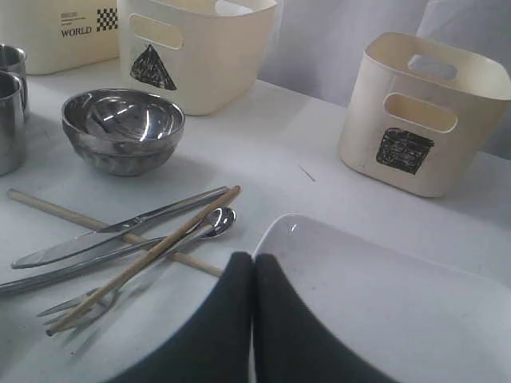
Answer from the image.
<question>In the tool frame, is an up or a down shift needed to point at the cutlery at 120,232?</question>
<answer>down</answer>
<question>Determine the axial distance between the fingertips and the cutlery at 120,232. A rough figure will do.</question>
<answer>8 inches</answer>
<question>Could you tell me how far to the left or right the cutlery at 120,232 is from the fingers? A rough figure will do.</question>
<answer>left: 5 inches</answer>
